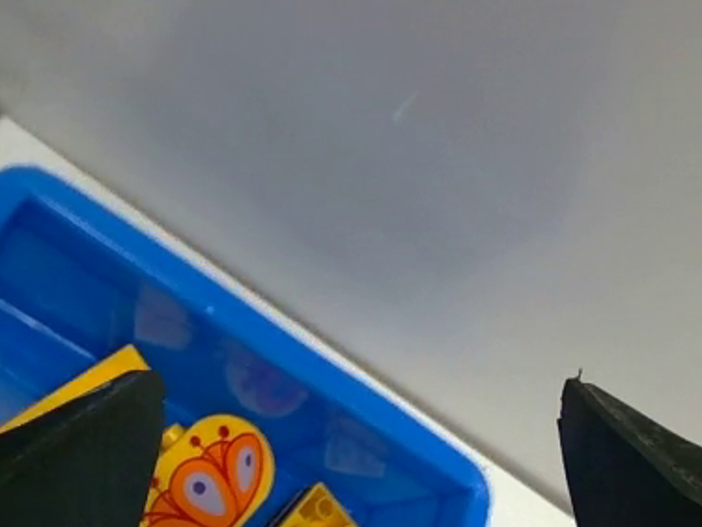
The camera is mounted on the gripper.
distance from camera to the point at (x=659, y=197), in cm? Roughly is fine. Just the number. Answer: 22
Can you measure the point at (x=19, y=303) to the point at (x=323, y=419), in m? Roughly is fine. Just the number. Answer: 0.12
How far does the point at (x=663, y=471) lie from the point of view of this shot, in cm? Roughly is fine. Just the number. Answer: 9
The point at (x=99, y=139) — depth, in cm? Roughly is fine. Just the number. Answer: 30
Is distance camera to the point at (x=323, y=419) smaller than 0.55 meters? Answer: Yes.
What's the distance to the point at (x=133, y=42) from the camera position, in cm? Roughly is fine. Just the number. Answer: 25
